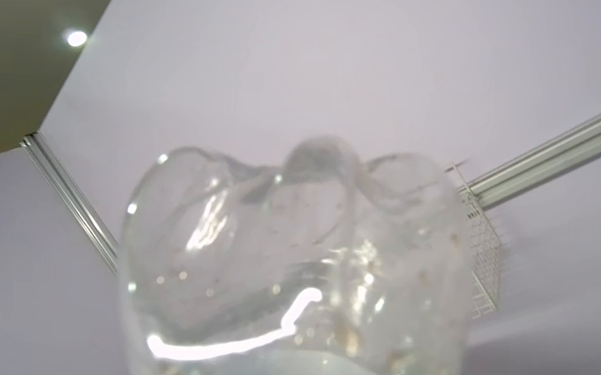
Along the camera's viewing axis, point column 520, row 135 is 50.8 cm out.
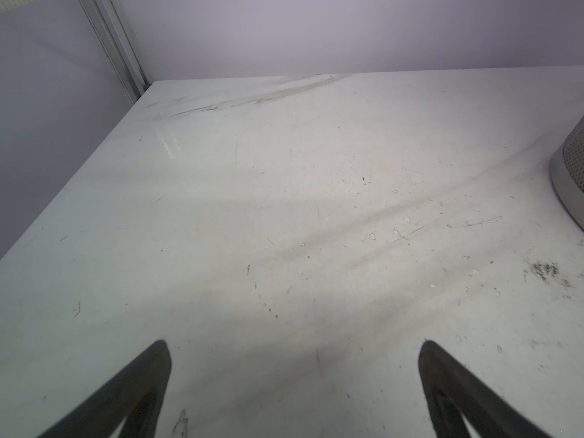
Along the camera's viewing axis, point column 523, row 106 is 28.5 cm out.
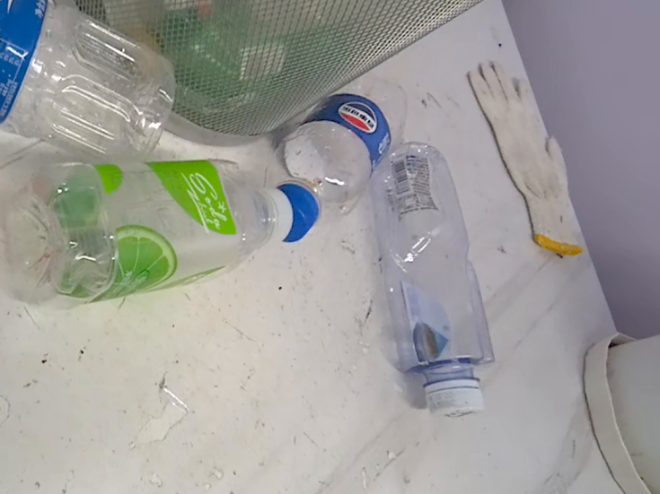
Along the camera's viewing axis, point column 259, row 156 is 44.0 cm out.
